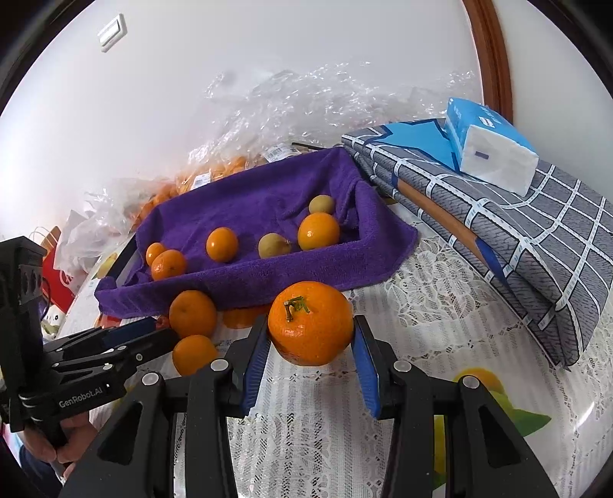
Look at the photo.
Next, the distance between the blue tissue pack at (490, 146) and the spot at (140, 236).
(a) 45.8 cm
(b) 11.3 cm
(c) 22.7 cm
a
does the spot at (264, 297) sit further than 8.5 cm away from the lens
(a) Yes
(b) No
a
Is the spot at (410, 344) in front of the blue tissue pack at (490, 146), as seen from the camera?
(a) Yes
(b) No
a
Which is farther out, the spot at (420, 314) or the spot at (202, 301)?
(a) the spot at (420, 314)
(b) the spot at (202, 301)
b
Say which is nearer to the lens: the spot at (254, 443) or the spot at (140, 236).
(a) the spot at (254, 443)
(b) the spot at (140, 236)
a
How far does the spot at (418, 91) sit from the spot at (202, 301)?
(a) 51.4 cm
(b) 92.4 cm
a
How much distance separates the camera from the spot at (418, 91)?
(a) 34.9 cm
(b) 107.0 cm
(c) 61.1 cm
a
